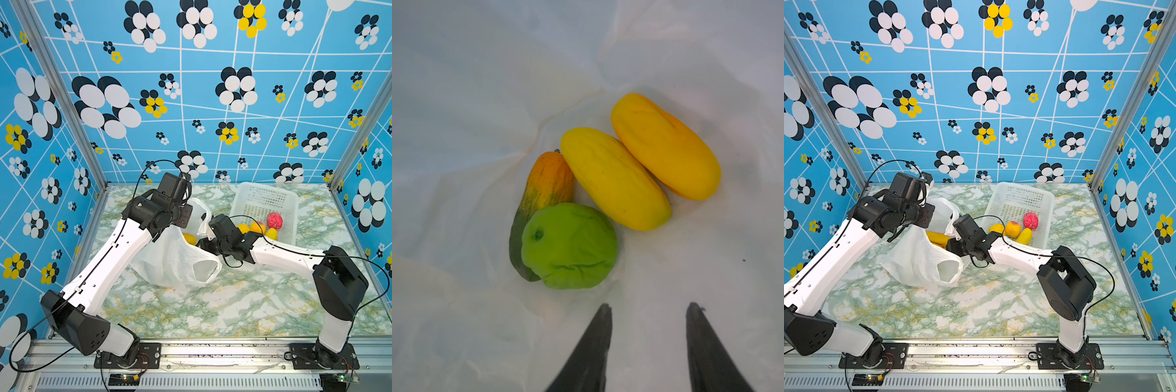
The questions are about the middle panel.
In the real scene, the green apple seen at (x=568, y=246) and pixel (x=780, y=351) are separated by one hundred seventy-three millimetres, point to point.
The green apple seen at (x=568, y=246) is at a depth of one hundred ninety-one millimetres.
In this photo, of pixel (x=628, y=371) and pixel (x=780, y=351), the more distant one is pixel (x=628, y=371).
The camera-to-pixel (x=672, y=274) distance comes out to one hundred eighty-three millimetres.
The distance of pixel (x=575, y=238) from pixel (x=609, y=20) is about two hundred seventy-seven millimetres.
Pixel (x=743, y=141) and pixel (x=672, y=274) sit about one hundred twenty-eight millimetres from each other.
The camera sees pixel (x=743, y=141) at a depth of one hundred sixty-three millimetres.
